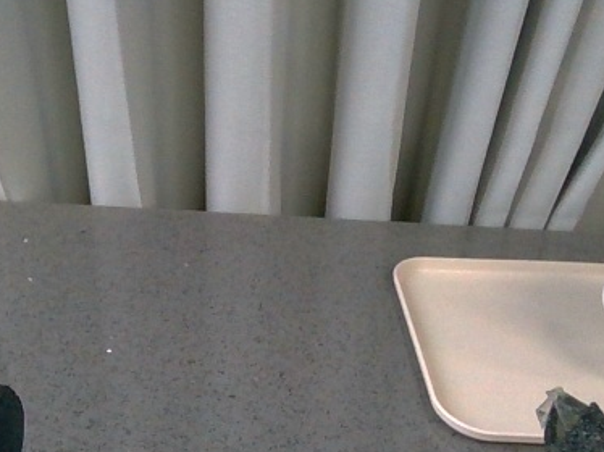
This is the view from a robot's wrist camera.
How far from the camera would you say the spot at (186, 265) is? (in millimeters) 595 millimeters
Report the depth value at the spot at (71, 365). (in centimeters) 45.1 centimeters
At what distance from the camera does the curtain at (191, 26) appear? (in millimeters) 641 millimeters
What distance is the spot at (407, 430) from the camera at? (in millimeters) 427 millimeters
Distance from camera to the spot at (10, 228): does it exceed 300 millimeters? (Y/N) Y
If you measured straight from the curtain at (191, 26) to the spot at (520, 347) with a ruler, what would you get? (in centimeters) 42.1 centimeters
